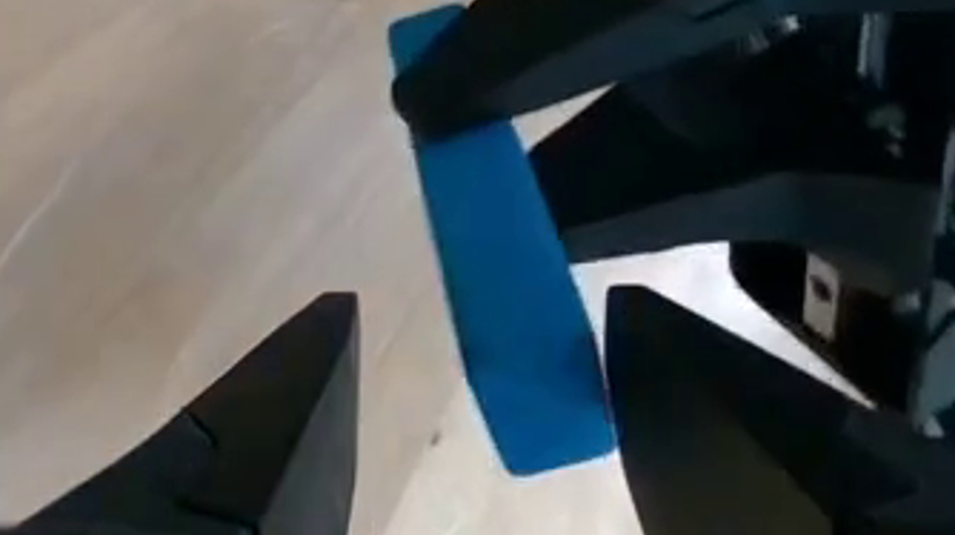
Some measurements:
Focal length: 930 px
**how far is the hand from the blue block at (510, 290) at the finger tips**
Looks like 0.6 cm.

